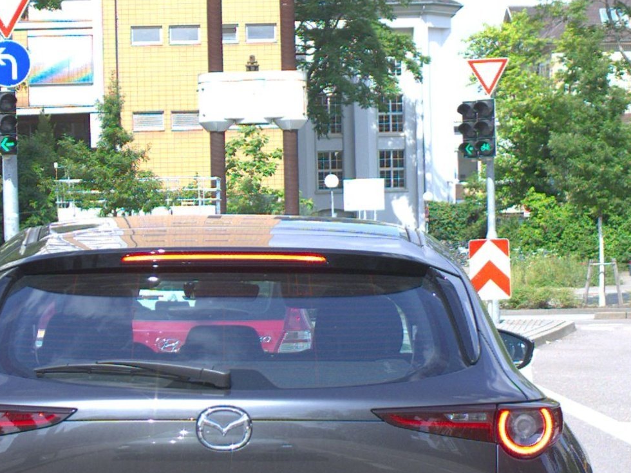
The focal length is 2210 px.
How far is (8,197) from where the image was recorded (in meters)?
73.3

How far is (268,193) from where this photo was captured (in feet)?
257

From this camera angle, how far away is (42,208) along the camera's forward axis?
243 feet

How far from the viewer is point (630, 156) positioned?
53163mm
